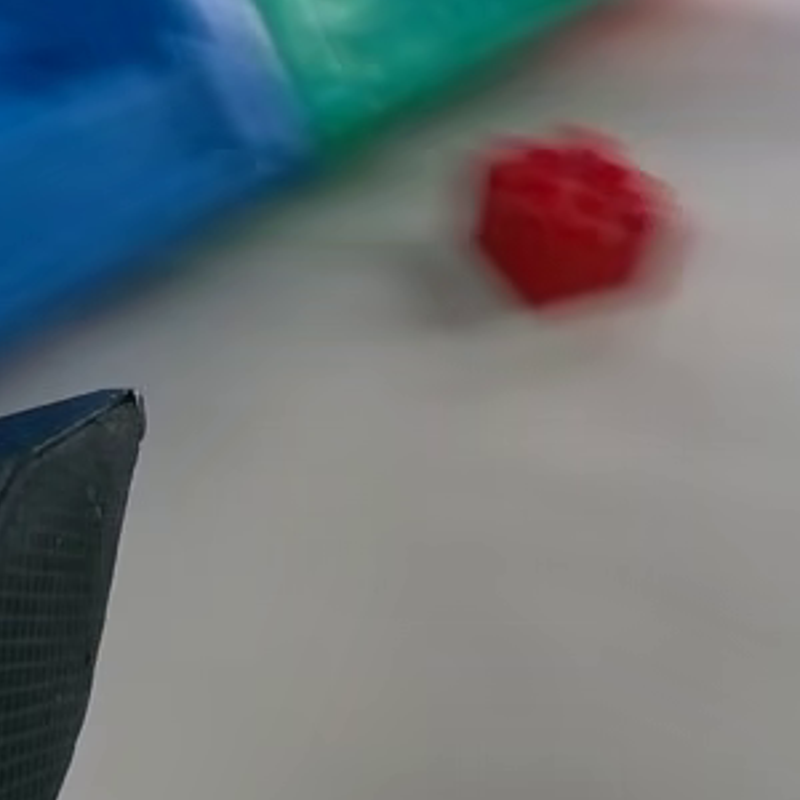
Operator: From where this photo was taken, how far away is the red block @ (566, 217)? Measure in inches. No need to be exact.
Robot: Approx. 8 in
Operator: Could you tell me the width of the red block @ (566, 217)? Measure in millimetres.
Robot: Approx. 40 mm
